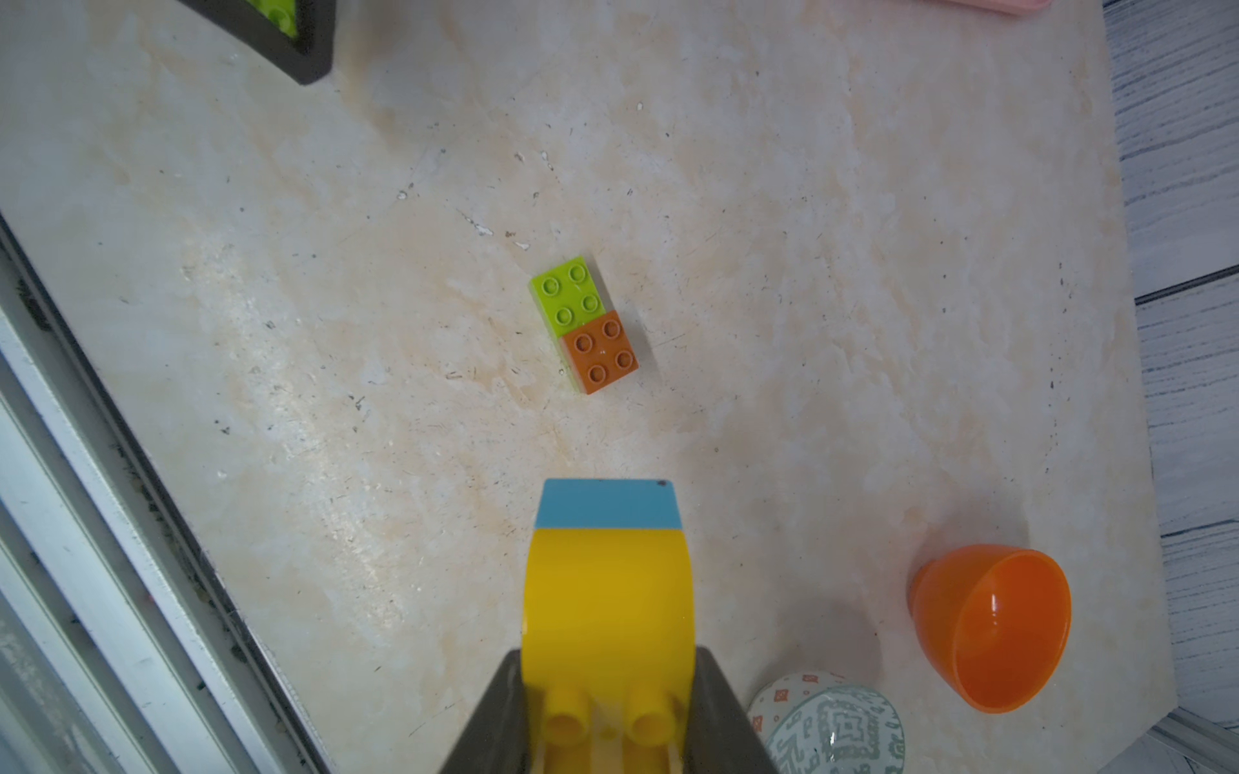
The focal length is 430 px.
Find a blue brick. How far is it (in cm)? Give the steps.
Pixel: (607, 504)
Edge pixels: (539, 504), (677, 504)
Size in pixels = 677 − 539 = 138 px
Actual size ≈ 3.0 cm
Depth = focal length × actual size ÷ size in pixels = 430 × 3.0 ÷ 138 = 9.3 cm
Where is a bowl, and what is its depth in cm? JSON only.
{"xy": [939, 591], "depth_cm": 30.5}
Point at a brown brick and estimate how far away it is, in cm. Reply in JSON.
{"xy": [601, 351], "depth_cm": 22.5}
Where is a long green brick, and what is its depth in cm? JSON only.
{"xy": [567, 293], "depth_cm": 23.5}
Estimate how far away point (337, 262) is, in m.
0.221
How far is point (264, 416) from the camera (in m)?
0.220
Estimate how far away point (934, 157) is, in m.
0.310
